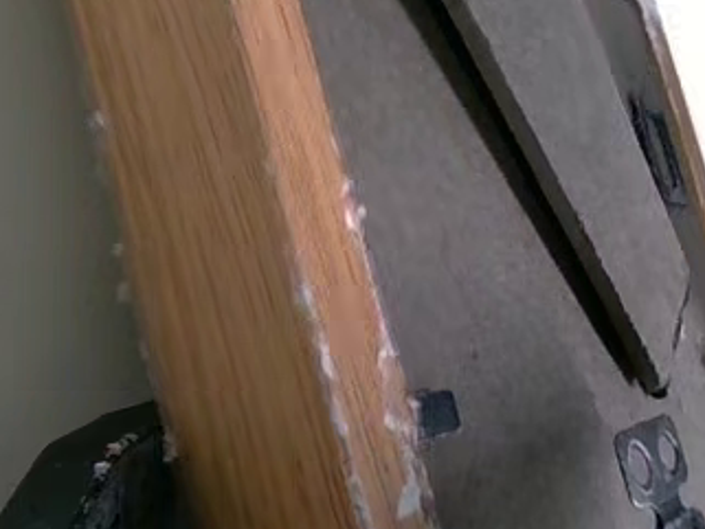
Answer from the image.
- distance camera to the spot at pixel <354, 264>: 8 centimeters
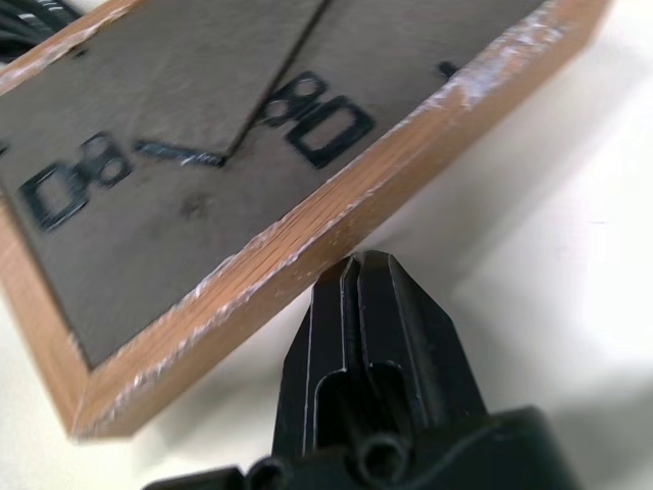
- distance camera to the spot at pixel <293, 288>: 10 centimeters
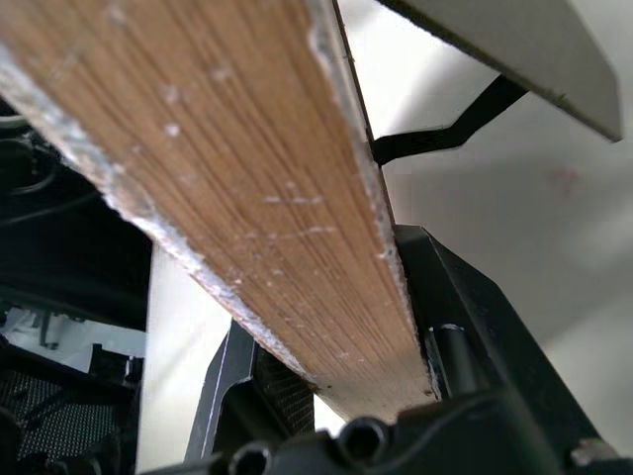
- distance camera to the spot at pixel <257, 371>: 6 centimeters
